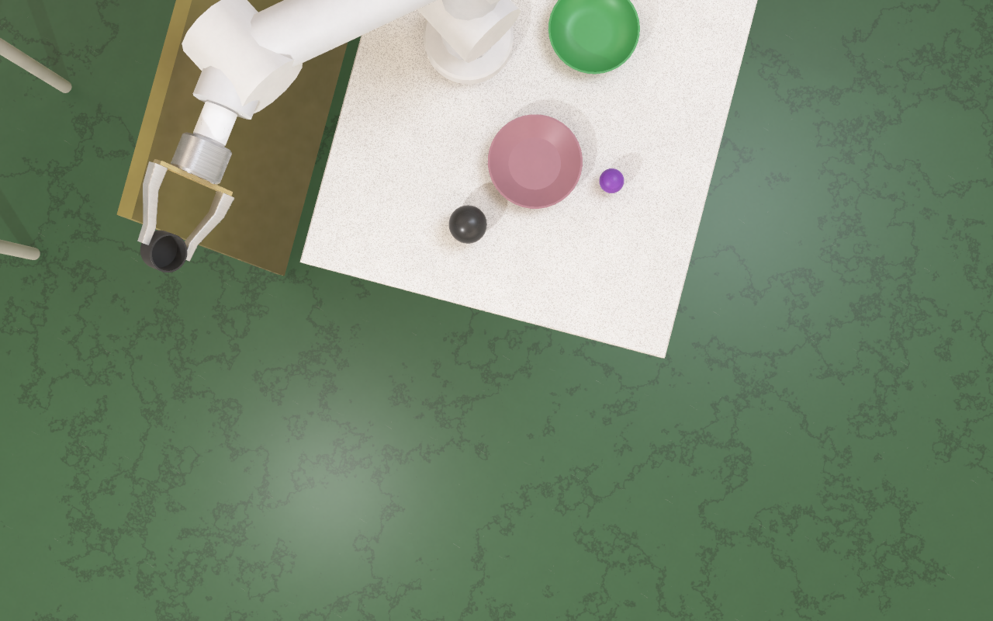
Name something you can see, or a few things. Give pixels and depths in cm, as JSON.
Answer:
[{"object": "cap", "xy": [164, 251], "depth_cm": 155.3}]

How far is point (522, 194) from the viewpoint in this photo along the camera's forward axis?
1.83 meters

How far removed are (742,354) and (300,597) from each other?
1.11 meters

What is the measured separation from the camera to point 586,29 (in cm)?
184.9

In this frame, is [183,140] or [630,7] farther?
[630,7]

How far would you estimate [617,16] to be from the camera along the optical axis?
6.061 ft

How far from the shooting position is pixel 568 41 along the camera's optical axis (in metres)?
1.85

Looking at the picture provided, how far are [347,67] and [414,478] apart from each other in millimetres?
927

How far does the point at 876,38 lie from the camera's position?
275.3 centimetres

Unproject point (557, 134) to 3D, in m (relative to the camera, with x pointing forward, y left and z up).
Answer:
(1.834, -0.091, 0.262)

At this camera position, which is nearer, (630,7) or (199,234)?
(199,234)

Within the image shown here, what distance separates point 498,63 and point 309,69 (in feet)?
2.37

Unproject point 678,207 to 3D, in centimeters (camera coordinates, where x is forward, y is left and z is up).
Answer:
(184.3, -27.3, 15.4)

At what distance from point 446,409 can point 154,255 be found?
125.4cm

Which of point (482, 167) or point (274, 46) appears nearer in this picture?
point (274, 46)

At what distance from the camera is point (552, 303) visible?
6.031 feet

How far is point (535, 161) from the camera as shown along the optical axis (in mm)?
1842

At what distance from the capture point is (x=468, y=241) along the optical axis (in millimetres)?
1803
